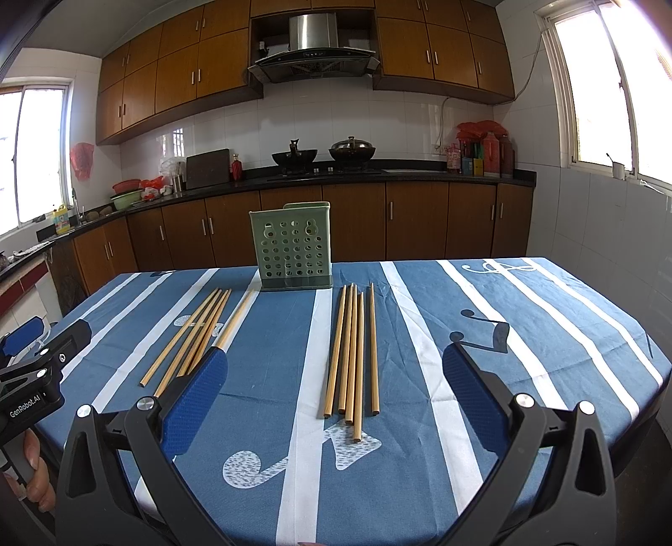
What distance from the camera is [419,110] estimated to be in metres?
1.771

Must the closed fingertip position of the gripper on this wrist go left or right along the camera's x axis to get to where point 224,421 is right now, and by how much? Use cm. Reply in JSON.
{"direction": "left", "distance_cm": 11.0}

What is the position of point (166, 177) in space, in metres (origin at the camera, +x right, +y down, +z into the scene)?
(-1.524, -0.867, 1.867)

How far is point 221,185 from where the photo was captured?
67.87 inches

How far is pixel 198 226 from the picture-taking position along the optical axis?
1.554m

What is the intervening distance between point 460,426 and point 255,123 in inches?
88.90

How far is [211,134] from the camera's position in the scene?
71.76 inches

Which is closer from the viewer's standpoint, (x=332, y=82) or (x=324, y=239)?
(x=324, y=239)

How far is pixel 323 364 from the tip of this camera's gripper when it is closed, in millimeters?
173

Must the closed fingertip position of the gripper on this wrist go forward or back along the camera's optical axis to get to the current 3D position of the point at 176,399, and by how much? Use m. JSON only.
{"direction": "back", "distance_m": 0.061}

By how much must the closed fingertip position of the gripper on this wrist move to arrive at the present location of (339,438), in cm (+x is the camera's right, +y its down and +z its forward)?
(0.3, 10.9, 6.6)

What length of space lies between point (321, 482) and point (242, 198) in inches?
62.36

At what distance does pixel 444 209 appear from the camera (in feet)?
5.037

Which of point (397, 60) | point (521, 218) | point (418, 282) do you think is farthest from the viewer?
point (521, 218)

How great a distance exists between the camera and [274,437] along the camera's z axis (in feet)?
0.640

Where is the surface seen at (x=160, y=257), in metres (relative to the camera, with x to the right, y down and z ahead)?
(-1.329, -0.116, 1.640)

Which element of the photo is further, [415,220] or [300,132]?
[300,132]

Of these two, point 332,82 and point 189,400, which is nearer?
point 189,400

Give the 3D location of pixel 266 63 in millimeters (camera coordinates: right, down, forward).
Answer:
(-454, -1386, 1252)

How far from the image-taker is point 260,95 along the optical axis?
5.413 feet

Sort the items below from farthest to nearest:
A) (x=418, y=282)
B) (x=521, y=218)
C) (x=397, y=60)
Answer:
(x=521, y=218), (x=397, y=60), (x=418, y=282)

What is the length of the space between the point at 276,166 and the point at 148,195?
120.8 centimetres

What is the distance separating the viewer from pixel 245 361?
11.45 inches

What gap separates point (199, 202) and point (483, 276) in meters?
1.637

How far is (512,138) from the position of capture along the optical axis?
1.575 metres

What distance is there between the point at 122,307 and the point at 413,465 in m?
0.573

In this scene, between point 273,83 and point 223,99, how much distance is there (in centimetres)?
43.9
